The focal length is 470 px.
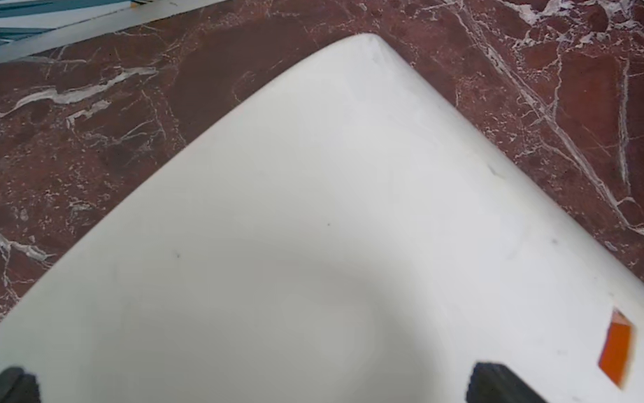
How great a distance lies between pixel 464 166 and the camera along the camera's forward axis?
147 millimetres

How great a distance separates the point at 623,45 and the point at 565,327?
0.427m

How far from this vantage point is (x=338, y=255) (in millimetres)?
124

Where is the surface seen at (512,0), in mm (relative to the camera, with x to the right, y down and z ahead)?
(178, -181, 454)

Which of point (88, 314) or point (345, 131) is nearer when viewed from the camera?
point (88, 314)

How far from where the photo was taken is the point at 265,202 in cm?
12.1

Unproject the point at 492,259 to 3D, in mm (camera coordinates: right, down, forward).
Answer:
(43, 13, 136)

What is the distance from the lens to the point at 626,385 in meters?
0.135

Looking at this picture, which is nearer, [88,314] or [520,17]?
[88,314]

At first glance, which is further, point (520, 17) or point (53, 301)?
point (520, 17)

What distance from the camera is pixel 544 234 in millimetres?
149

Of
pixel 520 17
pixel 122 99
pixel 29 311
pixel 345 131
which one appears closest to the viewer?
pixel 29 311

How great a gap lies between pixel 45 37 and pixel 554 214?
0.404 meters

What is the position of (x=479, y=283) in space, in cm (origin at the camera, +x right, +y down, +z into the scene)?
(3.9, 1.8, 13.2)

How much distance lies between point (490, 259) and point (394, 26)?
33.5 centimetres

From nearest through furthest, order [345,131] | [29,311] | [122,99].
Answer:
[29,311]
[345,131]
[122,99]

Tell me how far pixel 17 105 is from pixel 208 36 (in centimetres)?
17.0

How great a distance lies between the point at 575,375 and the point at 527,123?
337 millimetres

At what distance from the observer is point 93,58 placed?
370 millimetres

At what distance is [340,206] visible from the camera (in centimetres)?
12.6

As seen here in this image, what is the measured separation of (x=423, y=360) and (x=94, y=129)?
1.074 ft

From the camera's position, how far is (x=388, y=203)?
13.1 centimetres

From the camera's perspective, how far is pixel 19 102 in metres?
0.352
